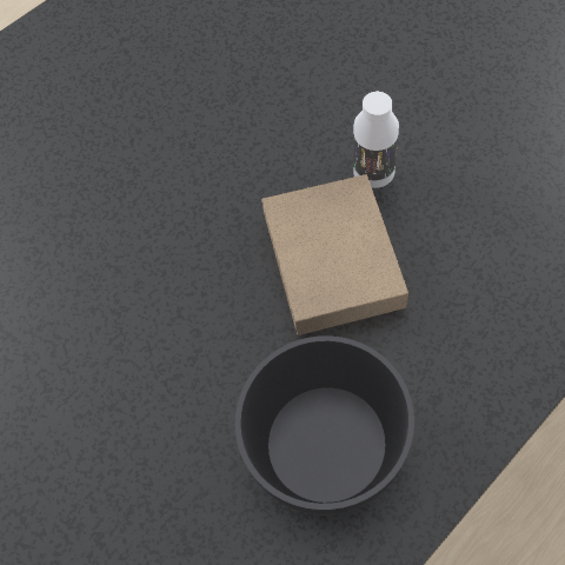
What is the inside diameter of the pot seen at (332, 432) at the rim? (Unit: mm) 146
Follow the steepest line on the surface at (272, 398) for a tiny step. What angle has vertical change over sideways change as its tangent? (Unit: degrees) 70
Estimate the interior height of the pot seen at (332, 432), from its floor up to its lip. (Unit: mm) 78
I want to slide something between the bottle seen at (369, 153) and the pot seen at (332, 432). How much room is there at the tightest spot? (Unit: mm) 221
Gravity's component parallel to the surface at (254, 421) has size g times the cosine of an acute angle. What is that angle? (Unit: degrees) 15
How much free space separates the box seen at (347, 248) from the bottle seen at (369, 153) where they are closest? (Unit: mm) 7
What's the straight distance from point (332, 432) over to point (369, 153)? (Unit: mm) 294
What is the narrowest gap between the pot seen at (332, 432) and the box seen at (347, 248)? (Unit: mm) 45
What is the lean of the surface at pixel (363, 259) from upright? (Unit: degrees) 90
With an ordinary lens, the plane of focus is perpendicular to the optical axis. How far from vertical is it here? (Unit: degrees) 63
